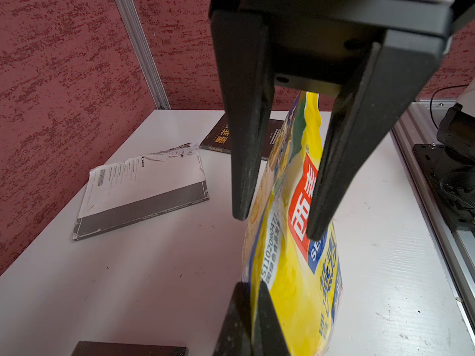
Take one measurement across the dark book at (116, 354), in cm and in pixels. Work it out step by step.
Physical span: about 14.8 cm
Edges: (72, 354), (187, 354)
Span in pixels = 187 - 72 = 115 px
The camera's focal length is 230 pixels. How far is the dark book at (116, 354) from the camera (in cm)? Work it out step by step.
Depth = focal length * physical span / span in pixels = 230 * 14.8 / 115 = 29.6 cm
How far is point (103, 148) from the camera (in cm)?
60.1
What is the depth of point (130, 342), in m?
0.298
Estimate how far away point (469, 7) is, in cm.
7.4
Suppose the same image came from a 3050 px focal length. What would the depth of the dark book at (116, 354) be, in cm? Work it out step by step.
Depth = focal length * physical span / span in pixels = 3050 * 14.8 / 115 = 392.5 cm
